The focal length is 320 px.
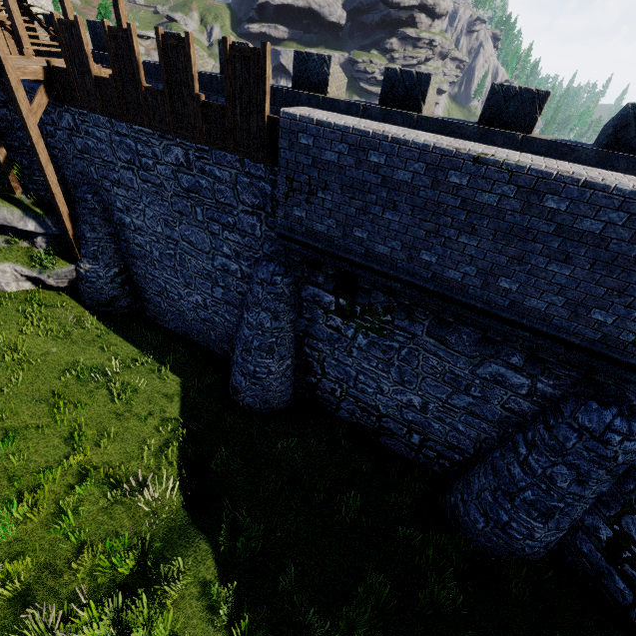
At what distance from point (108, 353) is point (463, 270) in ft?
39.7

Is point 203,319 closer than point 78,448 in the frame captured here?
No

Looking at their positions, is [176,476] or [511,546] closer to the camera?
[511,546]

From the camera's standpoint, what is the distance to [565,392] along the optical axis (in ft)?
22.6

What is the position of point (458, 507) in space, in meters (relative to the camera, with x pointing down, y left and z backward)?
(5.09, -3.77, -8.56)

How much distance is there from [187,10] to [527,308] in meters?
99.7

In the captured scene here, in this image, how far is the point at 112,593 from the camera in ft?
18.9

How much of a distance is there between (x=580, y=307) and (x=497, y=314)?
1254mm

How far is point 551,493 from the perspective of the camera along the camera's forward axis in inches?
267

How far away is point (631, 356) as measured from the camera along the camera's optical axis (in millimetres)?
5499

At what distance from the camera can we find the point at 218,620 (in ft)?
19.5

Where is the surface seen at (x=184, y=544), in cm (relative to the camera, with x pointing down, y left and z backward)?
(500, 295, -703)

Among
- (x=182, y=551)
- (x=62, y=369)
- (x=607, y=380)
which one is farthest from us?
(x=62, y=369)

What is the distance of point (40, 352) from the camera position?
10.8 metres

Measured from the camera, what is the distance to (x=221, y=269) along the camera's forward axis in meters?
10.5

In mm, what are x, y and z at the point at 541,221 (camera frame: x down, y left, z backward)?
(-1567, -3623, -5185)

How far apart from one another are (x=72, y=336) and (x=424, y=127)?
13762 millimetres

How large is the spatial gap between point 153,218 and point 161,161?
2203mm

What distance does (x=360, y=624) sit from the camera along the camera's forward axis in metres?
6.27

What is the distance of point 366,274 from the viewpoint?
7.41m

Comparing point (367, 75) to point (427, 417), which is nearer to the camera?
point (427, 417)

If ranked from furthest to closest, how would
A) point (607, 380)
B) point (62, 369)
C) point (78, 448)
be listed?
point (62, 369) → point (78, 448) → point (607, 380)

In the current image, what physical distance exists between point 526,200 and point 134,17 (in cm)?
9878
